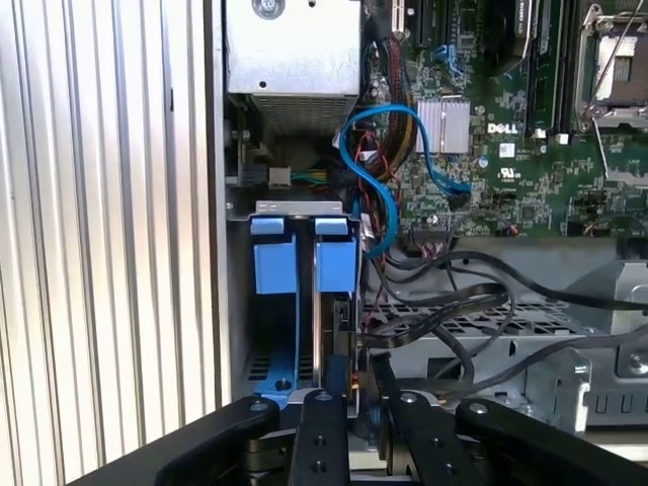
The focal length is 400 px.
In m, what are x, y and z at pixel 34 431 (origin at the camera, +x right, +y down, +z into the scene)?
(-0.267, 0.170, 0.367)

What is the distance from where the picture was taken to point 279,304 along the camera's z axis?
35.7 centimetres

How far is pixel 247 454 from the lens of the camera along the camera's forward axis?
9.2cm

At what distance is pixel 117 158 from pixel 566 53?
38.0 centimetres

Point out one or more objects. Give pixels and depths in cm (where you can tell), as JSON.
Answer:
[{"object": "blue cable", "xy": [370, 177]}, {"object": "disk", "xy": [322, 335], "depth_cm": 21.9}]

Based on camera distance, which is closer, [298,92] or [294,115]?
[298,92]

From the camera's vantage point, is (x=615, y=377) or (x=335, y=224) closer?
(x=335, y=224)

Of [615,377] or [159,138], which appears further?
[159,138]

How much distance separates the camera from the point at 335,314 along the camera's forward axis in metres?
0.218

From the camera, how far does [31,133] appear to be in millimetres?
334

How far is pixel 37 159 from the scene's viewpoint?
33.7 centimetres

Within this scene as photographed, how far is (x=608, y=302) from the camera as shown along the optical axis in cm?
28.2

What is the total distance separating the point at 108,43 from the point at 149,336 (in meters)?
0.255

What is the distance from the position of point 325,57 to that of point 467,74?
19.4 centimetres

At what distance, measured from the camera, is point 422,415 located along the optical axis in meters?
0.093

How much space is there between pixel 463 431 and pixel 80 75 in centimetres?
38.4

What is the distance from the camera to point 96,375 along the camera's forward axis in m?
0.364

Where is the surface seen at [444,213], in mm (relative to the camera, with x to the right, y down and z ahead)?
(105, -31, 346)
